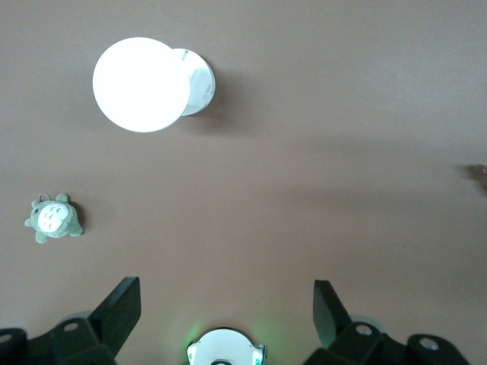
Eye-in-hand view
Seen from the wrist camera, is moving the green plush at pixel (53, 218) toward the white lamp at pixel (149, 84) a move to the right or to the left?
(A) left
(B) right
(B)
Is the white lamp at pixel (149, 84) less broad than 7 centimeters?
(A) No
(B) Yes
(A)
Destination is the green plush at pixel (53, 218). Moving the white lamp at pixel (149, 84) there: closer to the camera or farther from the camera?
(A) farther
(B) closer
(A)
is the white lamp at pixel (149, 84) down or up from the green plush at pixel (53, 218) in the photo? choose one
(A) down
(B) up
(B)
